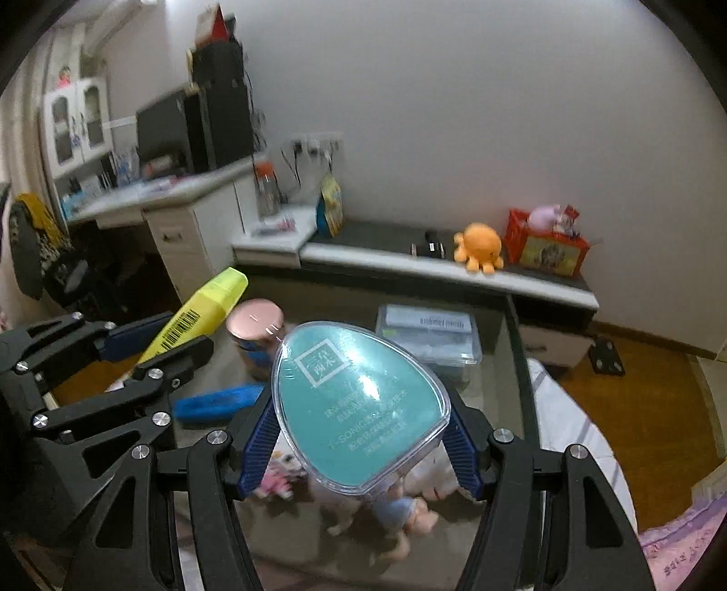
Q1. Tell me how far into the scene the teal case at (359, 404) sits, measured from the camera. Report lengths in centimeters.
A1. 8.7

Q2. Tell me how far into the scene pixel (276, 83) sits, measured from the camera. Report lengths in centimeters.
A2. 86.8

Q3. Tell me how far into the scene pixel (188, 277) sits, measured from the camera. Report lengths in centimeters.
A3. 98.1

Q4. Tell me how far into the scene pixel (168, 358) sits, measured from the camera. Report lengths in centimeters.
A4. 10.8

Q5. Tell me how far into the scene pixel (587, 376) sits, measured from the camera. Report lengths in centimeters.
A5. 95.7

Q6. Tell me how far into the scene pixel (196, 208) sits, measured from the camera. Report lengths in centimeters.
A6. 78.7

